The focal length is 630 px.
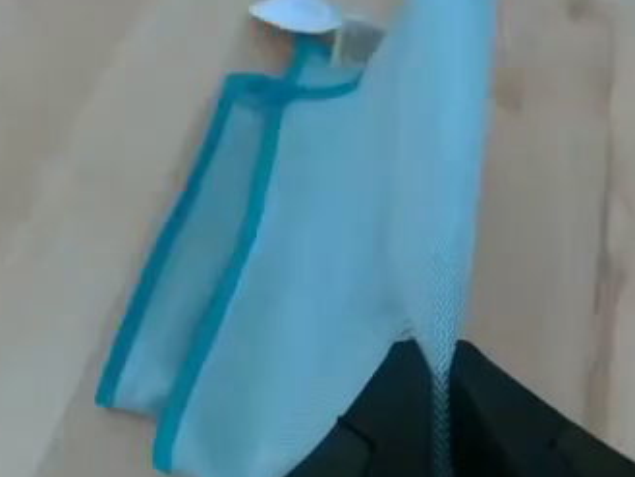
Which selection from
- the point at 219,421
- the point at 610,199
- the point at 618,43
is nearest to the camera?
the point at 219,421

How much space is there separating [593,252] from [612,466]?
220mm

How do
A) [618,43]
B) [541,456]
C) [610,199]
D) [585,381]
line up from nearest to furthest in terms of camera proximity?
[541,456] < [585,381] < [610,199] < [618,43]

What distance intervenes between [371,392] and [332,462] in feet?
0.064

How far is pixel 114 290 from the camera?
0.775ft

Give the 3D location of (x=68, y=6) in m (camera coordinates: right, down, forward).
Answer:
(-0.108, -0.101, 0.288)

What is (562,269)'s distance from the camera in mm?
256

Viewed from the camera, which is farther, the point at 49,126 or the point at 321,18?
the point at 321,18

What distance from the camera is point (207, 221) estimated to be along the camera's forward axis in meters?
0.249

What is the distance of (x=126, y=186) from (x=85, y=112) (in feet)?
0.126

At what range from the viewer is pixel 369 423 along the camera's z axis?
2.89 inches

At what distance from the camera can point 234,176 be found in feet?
0.849

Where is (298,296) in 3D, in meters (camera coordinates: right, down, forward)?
(-0.006, 0.021, 0.225)

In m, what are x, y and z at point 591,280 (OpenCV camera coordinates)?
(0.116, 0.018, 0.254)

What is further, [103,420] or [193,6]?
[193,6]

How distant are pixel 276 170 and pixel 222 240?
1.45 inches

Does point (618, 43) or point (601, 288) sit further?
point (618, 43)

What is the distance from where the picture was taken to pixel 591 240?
0.862ft

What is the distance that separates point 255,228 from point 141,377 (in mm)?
68

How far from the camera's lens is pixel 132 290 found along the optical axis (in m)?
0.237

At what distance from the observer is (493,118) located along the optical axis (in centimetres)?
28.5

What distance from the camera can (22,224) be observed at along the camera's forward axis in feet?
0.801
